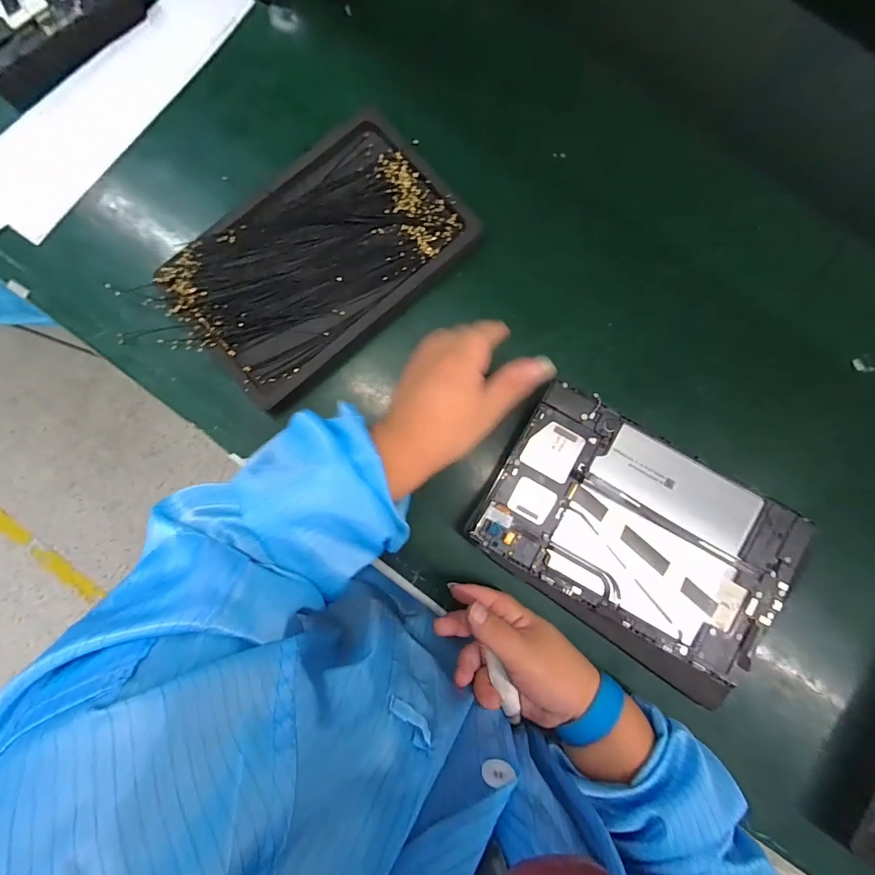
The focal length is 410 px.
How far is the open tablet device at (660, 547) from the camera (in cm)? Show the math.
Edges: (501, 463), (773, 624)
Real size ≈ 25.3 cm
Size in the image = √((773 - 501)² + (624 - 463)²) = 316 px
Distance from the camera = focal length × real size / size in the image = 410 × 25.3 / 316 = 32.8 cm
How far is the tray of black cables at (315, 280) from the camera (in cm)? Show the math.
Edges: (185, 343), (419, 155)
Real size ≈ 26.5 cm
Size in the image = √((419 - 185)² + (343 - 155)²) = 300 px
Distance from the camera = focal length × real size / size in the image = 410 × 26.5 / 300 = 36.2 cm
